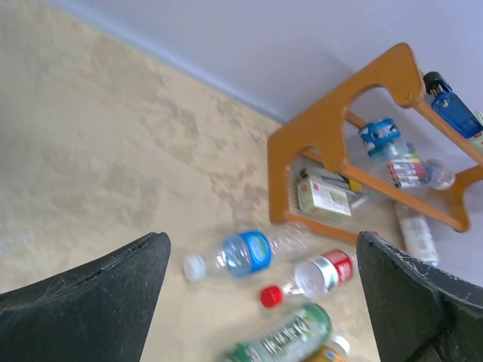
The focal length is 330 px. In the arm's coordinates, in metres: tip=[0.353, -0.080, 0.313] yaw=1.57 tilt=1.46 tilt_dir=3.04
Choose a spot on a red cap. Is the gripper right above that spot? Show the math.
Red cap: pixel (272, 297)
Where the gripper would land: (83, 324)
Gap right in the picture ~ 0.221 m
Gap up in the picture ~ 0.057 m
Picture right, in the arm's axes = (cos(yaw), sin(yaw)) = (cos(1.57), sin(1.57)) = (0.001, 1.000)
Picture up, in the arm's axes = (-sin(yaw), cos(yaw)) = (-1.000, 0.001)
Move = gap right * picture right + gap up * picture up = 0.221 * (0.001, 1.000) + 0.057 * (-1.000, 0.001) = (-0.057, 0.221) m
Target = tip + move = (0.353, -0.080) + (-0.057, 0.221) = (0.296, 0.141) m
Distance to move = sqrt((-0.057)**2 + 0.221**2) = 0.228 m
Lined up (within 0.02 m)? 0.228 >= 0.02, so no
